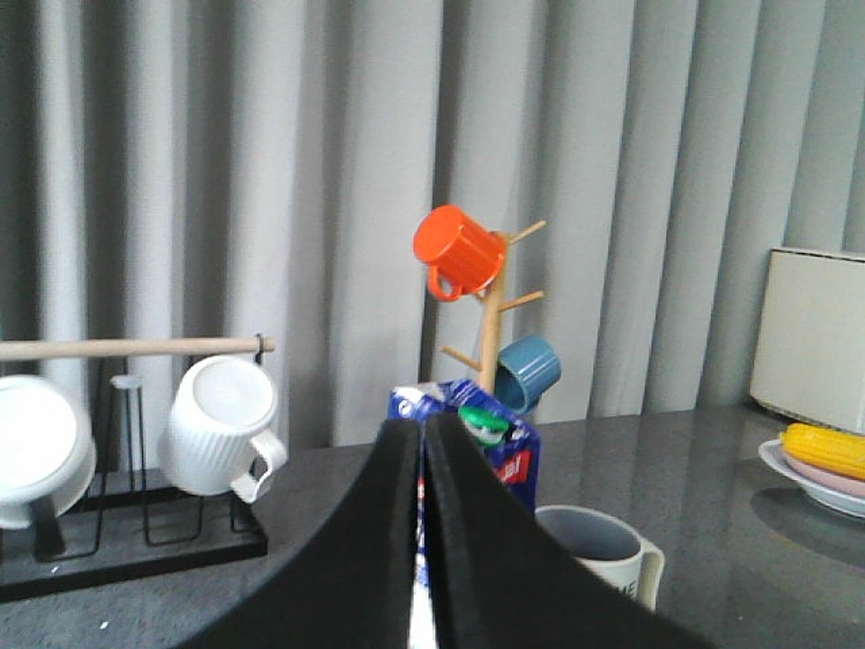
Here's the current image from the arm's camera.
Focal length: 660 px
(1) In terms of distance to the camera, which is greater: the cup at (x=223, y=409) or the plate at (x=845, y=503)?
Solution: The plate
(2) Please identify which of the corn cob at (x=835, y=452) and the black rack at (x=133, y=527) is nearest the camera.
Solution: The black rack
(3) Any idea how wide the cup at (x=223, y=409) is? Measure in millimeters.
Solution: About 93 millimeters
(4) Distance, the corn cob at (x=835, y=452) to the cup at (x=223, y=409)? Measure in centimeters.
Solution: About 71.9 centimeters
